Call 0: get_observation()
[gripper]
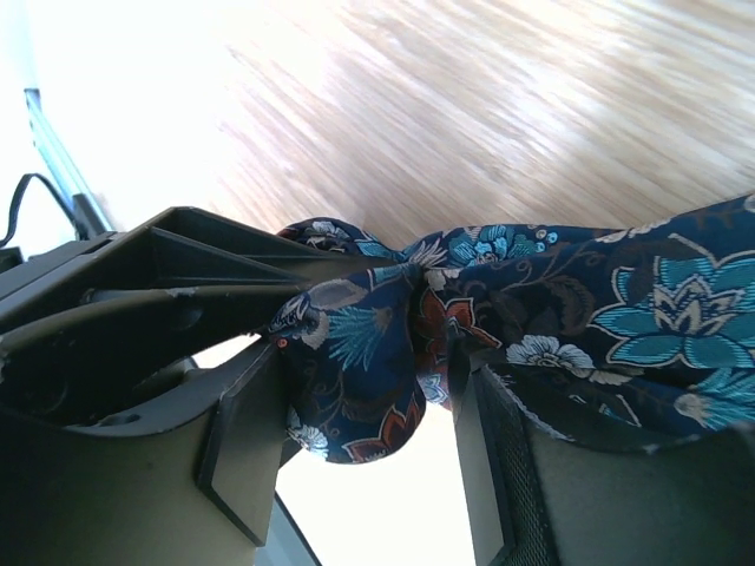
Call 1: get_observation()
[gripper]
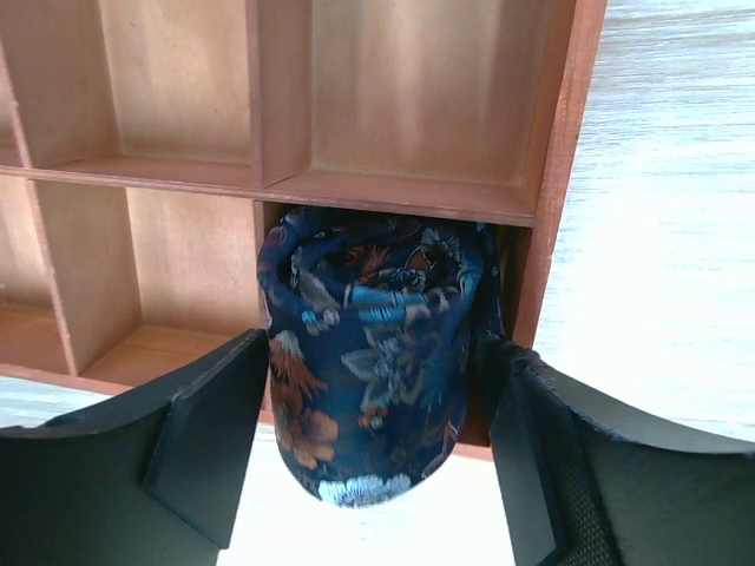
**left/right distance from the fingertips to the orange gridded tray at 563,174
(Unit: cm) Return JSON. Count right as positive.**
{"right_cm": 5.2}

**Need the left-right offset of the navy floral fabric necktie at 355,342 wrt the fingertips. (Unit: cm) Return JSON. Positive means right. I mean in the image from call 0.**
{"right_cm": -0.3}

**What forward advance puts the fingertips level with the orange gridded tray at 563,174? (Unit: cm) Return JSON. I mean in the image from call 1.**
{"value_cm": 1.9}

